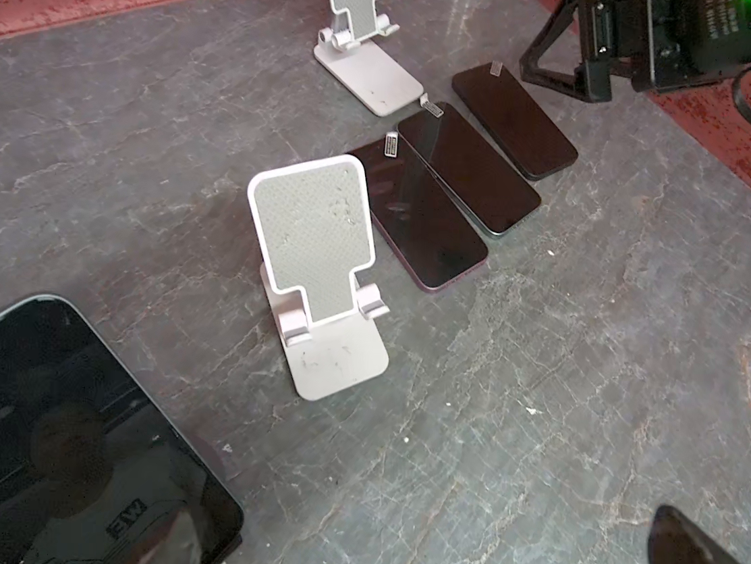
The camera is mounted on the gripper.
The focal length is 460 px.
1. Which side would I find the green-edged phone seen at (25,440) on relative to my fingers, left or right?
left
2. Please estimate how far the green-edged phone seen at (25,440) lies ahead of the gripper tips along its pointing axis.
6.4 cm
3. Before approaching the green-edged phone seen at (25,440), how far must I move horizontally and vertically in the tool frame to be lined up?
left: 15.0 cm and down: 4.2 cm
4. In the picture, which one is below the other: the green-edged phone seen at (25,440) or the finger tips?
the finger tips
